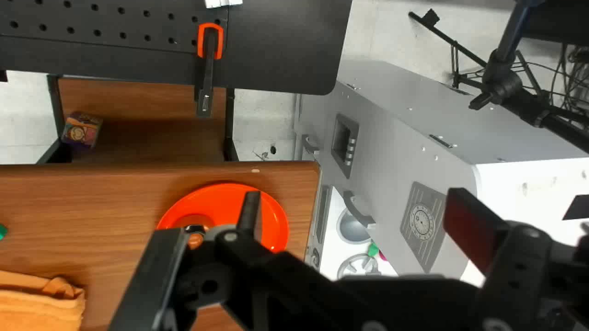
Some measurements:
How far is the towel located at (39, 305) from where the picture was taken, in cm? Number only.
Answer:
42.7
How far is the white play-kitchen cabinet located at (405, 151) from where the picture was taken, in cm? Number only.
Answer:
55.2
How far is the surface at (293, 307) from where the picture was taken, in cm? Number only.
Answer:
8.1
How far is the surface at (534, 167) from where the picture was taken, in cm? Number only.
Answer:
44.3
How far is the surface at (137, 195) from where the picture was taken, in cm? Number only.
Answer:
41.4
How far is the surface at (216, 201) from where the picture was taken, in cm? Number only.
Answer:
44.4
